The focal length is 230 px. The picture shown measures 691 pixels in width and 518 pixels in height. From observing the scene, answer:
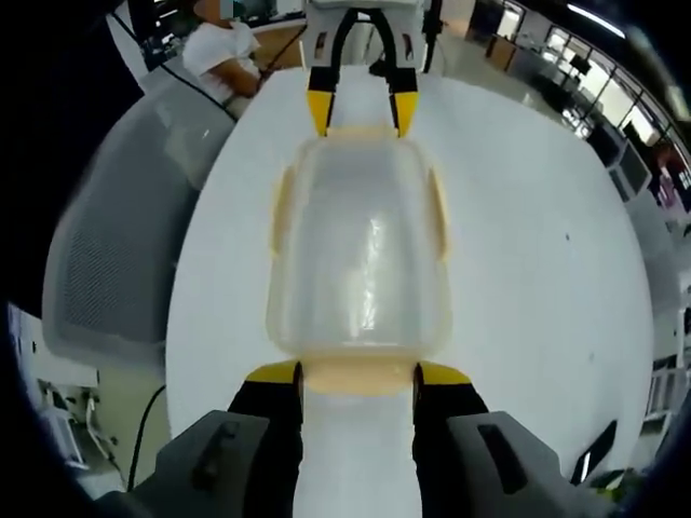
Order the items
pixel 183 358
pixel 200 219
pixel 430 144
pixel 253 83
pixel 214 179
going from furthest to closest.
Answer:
pixel 253 83 → pixel 430 144 → pixel 214 179 → pixel 200 219 → pixel 183 358

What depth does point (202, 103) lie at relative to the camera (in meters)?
0.256

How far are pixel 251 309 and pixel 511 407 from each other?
0.310 metres

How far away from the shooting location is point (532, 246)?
0.248 meters

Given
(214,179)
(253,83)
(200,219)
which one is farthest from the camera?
(253,83)

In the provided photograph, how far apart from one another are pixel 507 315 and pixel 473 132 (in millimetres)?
326

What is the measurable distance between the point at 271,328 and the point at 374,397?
0.116m

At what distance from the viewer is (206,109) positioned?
0.887 feet

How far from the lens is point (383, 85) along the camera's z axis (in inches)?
14.92

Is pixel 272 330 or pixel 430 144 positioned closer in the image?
pixel 272 330

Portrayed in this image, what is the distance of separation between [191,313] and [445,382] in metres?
0.257

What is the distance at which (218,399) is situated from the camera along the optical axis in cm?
17.6

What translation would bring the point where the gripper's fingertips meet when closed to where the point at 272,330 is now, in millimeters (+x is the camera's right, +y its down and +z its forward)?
(-88, 9, 70)

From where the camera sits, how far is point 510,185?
286 mm

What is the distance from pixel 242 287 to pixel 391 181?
18.5cm

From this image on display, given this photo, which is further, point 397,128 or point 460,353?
point 460,353

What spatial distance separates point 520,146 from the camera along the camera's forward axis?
1.099 ft

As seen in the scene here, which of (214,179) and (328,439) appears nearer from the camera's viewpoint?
(328,439)

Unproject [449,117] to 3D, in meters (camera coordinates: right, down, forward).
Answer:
(0.180, -0.277, 0.343)

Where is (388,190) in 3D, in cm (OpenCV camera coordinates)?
(3.0, -6.6, 20.1)

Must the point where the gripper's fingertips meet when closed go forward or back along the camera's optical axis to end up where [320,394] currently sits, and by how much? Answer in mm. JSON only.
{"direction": "forward", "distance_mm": 59}

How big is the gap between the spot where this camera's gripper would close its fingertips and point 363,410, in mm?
99

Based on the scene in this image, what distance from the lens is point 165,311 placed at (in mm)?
220

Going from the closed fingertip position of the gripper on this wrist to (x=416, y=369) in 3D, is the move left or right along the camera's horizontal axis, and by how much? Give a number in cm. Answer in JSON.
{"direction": "right", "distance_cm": 2.0}

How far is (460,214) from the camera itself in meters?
0.259

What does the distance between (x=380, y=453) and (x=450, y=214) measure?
10.97 inches

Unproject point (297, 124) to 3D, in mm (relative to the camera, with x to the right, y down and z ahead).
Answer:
(-94, -226, 317)
